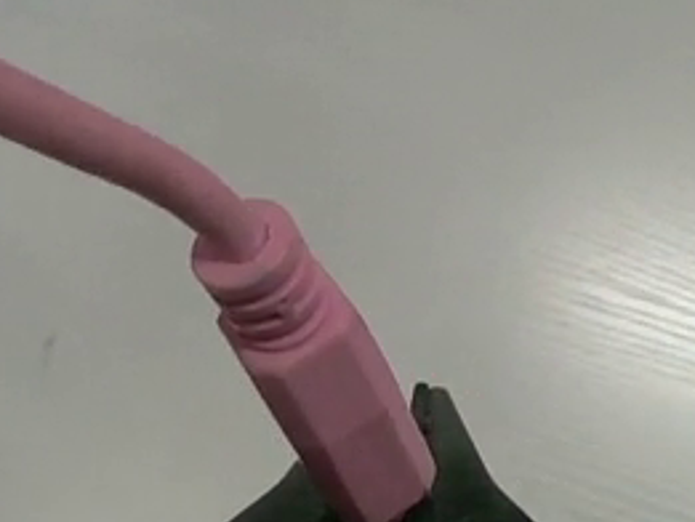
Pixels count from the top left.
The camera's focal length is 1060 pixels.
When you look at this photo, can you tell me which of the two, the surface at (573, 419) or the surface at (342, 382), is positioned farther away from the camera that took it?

The surface at (573, 419).

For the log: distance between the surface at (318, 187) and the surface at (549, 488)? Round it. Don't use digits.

Thirteen centimetres.

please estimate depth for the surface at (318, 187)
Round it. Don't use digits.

Thirty-nine centimetres.

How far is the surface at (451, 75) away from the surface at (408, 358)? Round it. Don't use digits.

Eleven centimetres.

